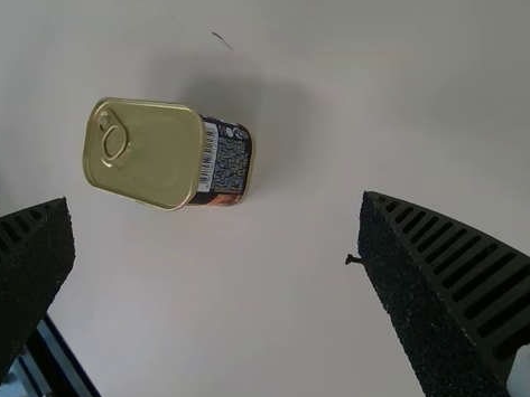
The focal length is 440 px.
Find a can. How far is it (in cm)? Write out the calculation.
Pixel: (161, 156)
Opposite edges: (161, 209), (175, 104)
Apparent size = √((175 - 161)² + (209 - 104)²) = 106 px
True size ≈ 5.6 cm
Depth = focal length × true size / apparent size = 440 × 5.6 / 106 = 23.2 cm
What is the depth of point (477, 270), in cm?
8.1
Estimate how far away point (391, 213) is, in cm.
10.6
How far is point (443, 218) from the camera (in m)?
0.097
